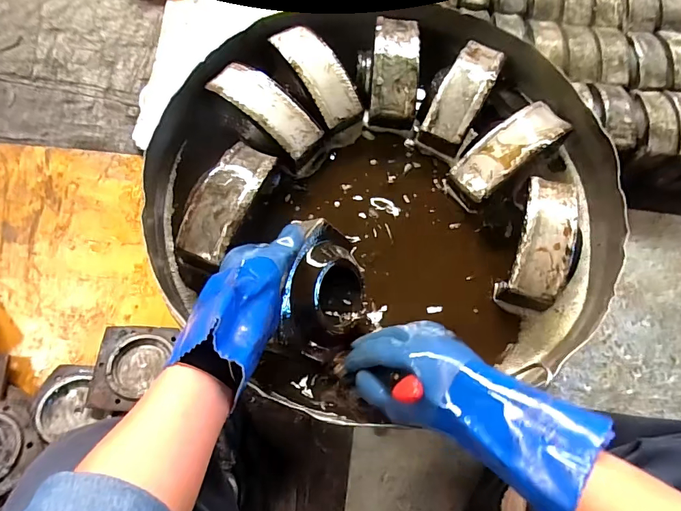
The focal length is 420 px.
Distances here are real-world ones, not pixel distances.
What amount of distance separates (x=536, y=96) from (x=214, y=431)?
62.7 cm

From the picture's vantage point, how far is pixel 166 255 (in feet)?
1.794

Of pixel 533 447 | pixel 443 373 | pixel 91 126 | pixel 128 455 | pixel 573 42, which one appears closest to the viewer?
pixel 128 455

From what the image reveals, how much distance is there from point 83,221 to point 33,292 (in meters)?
0.189

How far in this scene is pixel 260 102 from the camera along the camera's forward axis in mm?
546

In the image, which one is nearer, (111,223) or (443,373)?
(443,373)

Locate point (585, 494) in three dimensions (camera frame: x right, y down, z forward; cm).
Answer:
(17.0, 16.6, 29.1)

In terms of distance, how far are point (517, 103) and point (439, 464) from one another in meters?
0.640

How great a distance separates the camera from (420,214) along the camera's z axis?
57.7 cm

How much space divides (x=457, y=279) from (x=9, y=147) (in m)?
1.129

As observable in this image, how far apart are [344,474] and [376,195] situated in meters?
0.512

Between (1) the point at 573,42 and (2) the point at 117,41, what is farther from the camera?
(2) the point at 117,41

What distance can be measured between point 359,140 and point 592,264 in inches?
14.03

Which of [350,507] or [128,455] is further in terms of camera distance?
[350,507]

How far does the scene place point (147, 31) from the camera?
1.147 meters

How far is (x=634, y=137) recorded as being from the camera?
2.777ft

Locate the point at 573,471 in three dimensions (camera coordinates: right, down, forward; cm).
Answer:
(16.7, 15.5, 30.2)

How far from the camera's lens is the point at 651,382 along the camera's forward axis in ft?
2.761

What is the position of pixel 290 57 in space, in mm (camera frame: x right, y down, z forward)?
(-68, -272, 576)

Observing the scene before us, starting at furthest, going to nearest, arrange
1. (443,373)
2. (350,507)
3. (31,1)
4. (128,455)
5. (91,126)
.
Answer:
1. (31,1)
2. (91,126)
3. (350,507)
4. (443,373)
5. (128,455)

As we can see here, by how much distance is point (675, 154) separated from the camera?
33.00 inches

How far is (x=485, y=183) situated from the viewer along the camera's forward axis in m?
0.543

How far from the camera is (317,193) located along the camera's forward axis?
1.905 feet
